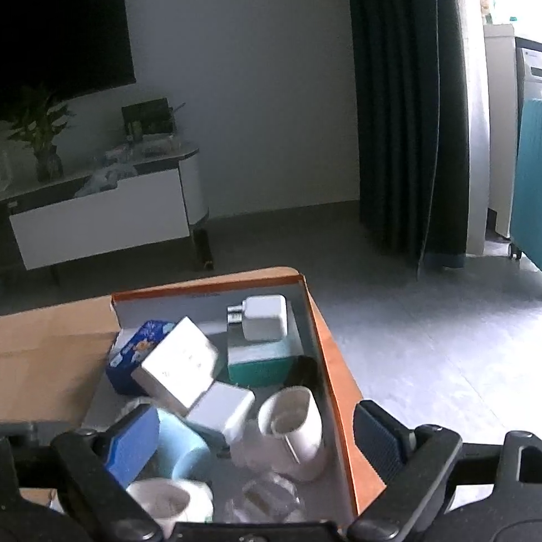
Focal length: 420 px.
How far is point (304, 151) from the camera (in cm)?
163.1
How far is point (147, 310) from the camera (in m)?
0.474
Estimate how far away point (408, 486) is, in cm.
6.7
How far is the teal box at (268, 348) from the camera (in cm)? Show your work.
True size ≈ 7.0 cm
Edges: (228, 362), (299, 338)
Apparent size = sqrt((299 - 228)^2 + (362 - 338)^2) = 75 px
Depth = focal length * true size / apparent size = 420 * 7.0 / 75 = 39.2 cm
